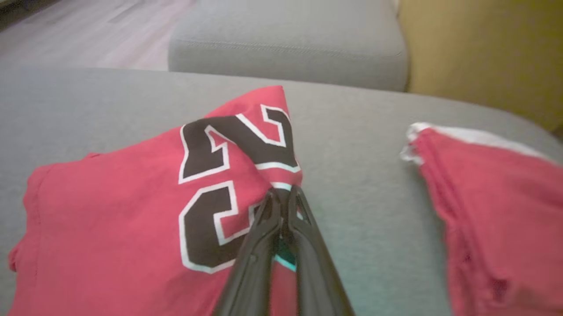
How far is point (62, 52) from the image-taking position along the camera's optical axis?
1.134m

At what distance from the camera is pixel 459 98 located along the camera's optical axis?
39.3cm

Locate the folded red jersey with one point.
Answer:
(109, 220)

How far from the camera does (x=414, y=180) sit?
0.641 ft

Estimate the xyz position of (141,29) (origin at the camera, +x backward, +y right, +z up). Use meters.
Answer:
(-1.269, -0.849, 0.885)

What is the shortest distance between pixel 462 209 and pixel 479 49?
0.358 metres

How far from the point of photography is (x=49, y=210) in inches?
5.52

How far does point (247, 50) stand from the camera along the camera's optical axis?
0.448 meters

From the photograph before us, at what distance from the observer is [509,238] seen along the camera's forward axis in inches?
4.98

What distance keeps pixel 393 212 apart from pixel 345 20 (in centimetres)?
48.6

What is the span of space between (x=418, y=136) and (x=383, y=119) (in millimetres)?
74

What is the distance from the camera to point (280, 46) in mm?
440

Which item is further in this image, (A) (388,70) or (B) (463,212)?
(A) (388,70)

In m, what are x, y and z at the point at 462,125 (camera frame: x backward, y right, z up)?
(-0.259, 0.222, 0.061)

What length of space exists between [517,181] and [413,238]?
84 millimetres

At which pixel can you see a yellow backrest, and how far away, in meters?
(475, 52), 0.338 meters

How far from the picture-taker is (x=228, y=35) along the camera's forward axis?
452mm

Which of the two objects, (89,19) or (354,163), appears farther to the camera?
(89,19)

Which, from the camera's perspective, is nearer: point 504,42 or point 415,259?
point 415,259
